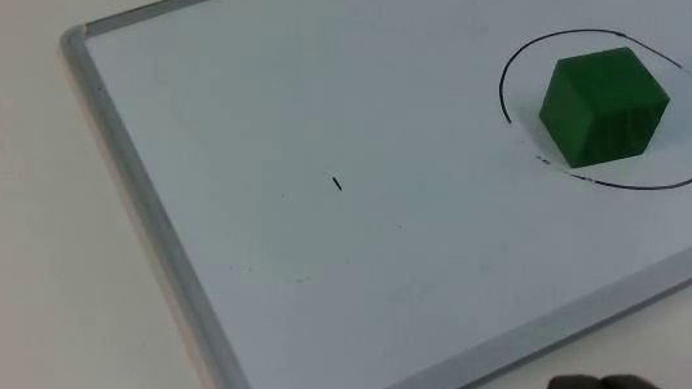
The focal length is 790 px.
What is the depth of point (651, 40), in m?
0.588
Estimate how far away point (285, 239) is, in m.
0.484
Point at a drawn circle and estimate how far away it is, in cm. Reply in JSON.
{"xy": [646, 47], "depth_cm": 58.4}
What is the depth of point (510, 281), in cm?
45.8
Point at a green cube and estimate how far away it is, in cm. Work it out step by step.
Position in the image: (605, 104)
Opposite edges: (594, 53), (615, 159)
Span in pixels = sqrt((615 - 594)^2 + (159 - 53)^2) = 108 px
Physical span: about 6.9 cm
Depth = focal length * physical span / span in pixels = 790 * 6.9 / 108 = 50.5 cm
